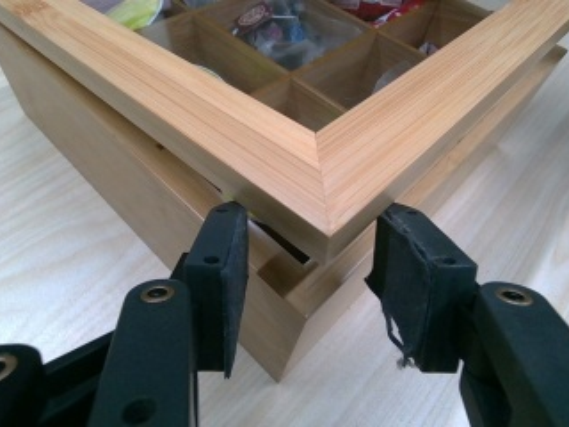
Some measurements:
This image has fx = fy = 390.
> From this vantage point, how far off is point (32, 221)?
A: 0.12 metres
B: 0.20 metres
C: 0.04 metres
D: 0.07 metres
B
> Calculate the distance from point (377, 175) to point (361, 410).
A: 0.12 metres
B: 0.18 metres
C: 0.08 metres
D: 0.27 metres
A
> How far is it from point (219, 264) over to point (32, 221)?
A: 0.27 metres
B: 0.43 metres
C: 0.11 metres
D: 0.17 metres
D
